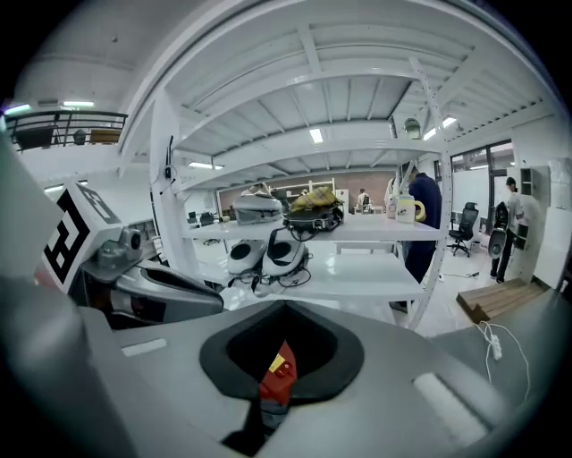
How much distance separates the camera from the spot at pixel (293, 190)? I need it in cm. 555.8 centimetres
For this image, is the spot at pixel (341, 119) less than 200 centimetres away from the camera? yes
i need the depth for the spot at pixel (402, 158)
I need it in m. 0.649 metres
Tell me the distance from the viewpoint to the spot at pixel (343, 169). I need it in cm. 104.9 centimetres
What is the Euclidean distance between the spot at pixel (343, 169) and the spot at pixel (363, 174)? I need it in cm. 459.4 centimetres
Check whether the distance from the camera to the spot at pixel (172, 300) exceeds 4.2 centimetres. yes
